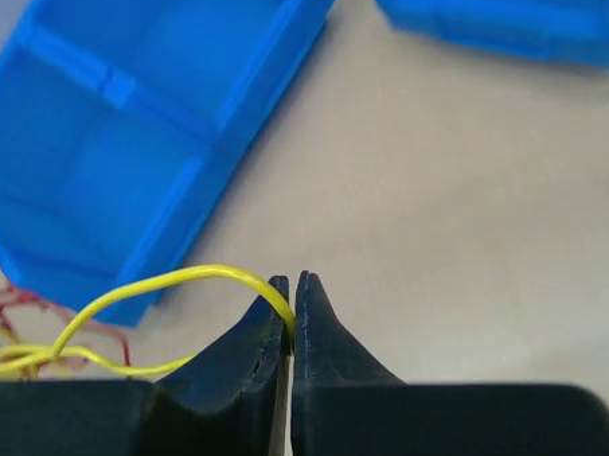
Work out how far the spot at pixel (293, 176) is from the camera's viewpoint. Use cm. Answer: ~40.6 cm
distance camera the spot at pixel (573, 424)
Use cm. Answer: ~3.2 cm
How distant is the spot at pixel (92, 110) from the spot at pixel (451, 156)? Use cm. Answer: ~37.0 cm
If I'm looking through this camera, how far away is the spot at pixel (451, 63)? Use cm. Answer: ~36.3 cm
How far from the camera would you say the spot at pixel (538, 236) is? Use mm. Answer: ~303 mm
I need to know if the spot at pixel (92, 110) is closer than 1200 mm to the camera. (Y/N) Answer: Y
